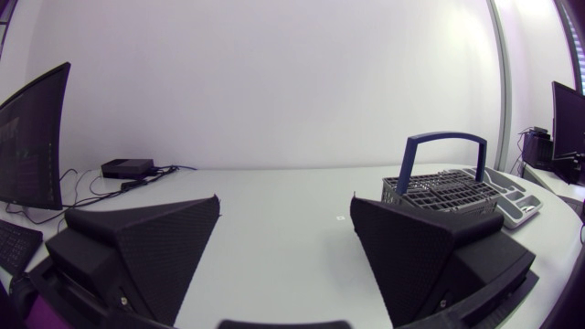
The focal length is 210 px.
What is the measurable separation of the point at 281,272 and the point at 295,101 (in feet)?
2.000

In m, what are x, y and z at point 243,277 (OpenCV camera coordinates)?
(-0.062, 0.198, 0.271)

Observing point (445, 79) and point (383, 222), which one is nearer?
point (383, 222)

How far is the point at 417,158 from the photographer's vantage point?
32.91 inches

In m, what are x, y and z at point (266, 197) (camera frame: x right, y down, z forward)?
(-0.048, 0.135, 0.561)

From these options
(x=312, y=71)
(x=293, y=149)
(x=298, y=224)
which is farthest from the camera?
(x=293, y=149)

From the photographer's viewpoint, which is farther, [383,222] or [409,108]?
[409,108]

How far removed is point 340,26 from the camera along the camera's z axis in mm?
702

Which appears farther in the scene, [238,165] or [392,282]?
[238,165]

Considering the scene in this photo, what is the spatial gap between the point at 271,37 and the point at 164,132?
57.9 cm

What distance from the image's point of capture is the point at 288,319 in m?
0.195

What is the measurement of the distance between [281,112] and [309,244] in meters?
0.524

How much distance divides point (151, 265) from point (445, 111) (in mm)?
1149

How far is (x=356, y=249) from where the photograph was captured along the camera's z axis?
0.332 m

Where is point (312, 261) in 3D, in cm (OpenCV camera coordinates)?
(4.7, 18.9, 30.9)

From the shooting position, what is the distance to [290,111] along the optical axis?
772 mm

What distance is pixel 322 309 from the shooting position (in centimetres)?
20.9

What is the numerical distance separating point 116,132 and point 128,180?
30.6 cm

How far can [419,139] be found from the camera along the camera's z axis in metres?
0.256

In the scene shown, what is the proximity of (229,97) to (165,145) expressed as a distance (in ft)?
1.148

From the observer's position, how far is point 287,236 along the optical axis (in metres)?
0.385

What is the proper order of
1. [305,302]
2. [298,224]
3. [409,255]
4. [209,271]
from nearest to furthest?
[409,255], [305,302], [209,271], [298,224]

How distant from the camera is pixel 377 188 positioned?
23.18 inches
